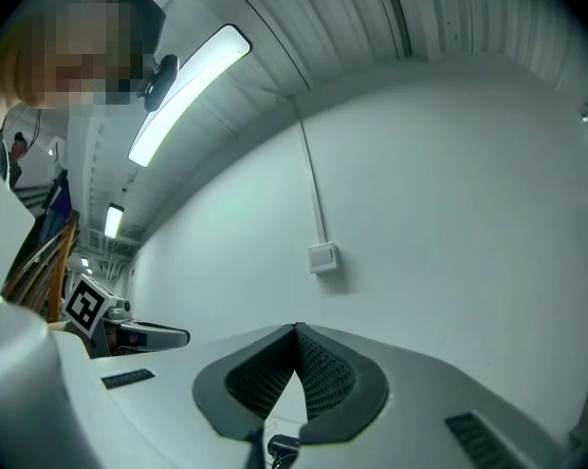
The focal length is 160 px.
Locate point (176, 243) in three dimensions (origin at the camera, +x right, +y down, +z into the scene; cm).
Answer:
(-103.0, 6.5, 121.0)

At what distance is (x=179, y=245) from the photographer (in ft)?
3.788

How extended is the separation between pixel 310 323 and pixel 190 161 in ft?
5.815

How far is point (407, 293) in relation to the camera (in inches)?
13.91

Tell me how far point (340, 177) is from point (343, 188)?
52mm

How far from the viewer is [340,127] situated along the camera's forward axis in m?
0.664

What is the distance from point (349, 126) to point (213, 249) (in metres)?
0.948

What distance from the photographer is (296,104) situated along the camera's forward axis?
0.931 metres

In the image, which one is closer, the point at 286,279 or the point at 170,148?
the point at 286,279

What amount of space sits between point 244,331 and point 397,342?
0.549 meters

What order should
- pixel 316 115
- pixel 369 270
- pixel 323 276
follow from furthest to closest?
pixel 316 115
pixel 323 276
pixel 369 270

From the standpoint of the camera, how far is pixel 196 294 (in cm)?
82.6

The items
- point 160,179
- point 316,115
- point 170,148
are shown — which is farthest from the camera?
point 160,179

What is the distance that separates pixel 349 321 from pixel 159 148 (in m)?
1.937

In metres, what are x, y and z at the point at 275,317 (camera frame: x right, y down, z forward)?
(-0.067, 0.297, 0.525)

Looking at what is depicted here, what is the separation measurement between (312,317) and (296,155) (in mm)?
705

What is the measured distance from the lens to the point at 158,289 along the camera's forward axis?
1.212 meters

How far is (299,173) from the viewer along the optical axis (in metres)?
0.689

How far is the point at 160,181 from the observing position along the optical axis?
59.51 inches

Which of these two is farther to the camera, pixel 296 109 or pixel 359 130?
pixel 296 109

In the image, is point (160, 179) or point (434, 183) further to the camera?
point (160, 179)

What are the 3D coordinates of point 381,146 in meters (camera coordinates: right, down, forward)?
(0.330, -0.342, 0.529)

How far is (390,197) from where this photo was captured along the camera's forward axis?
45.9 cm
